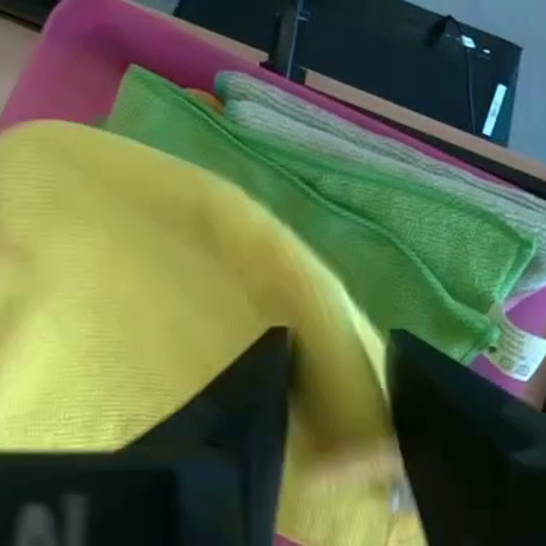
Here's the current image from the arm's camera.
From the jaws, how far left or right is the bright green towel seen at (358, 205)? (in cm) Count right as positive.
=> 1.6
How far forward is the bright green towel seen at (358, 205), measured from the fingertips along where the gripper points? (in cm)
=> 10.4
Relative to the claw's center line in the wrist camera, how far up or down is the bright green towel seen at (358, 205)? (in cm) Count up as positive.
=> 1.1
